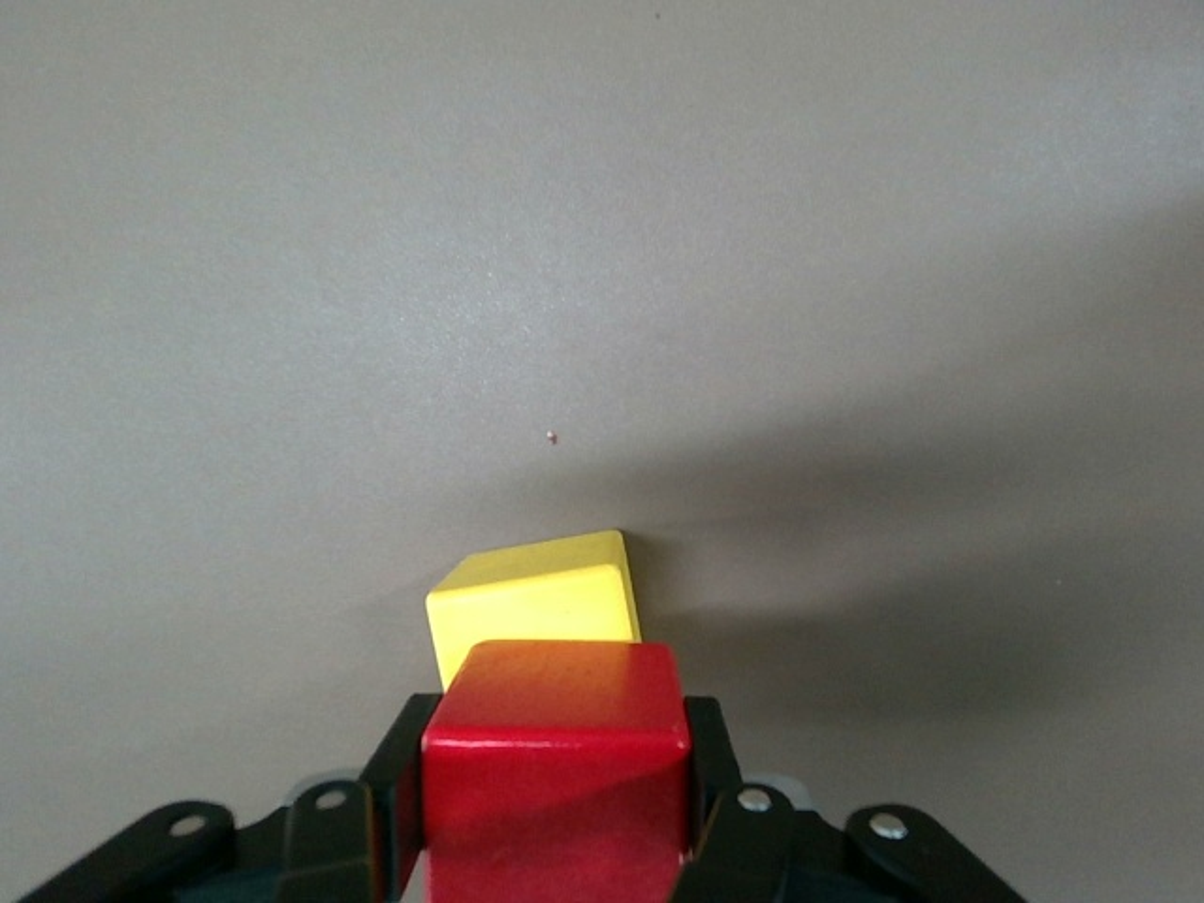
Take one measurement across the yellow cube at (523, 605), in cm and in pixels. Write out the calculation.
True span ~ 5.1 cm
Edge pixels: (429, 629), (631, 578)
Apparent span = sqrt((631 - 429)**2 + (629 - 578)**2) = 208 px
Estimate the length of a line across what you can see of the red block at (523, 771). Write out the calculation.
True span ~ 5.0 cm
Edge pixels: (420, 771), (700, 771)
Apparent span = 700 - 420 = 280 px
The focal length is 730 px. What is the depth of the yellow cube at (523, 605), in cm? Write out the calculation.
Depth = focal length * true span / apparent span = 730 * 5.1 / 208 = 17.9 cm
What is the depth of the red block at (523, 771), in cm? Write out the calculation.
Depth = focal length * true span / apparent span = 730 * 5.0 / 280 = 13.0 cm
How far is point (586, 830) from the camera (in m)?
0.129
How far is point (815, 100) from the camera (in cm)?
20.9
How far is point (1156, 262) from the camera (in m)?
0.211
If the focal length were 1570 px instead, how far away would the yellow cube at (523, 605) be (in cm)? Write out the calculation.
Depth = focal length * true span / apparent span = 1570 * 5.1 / 208 = 38.5 cm
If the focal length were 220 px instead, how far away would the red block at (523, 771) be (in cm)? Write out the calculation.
Depth = focal length * true span / apparent span = 220 * 5.0 / 280 = 3.9 cm
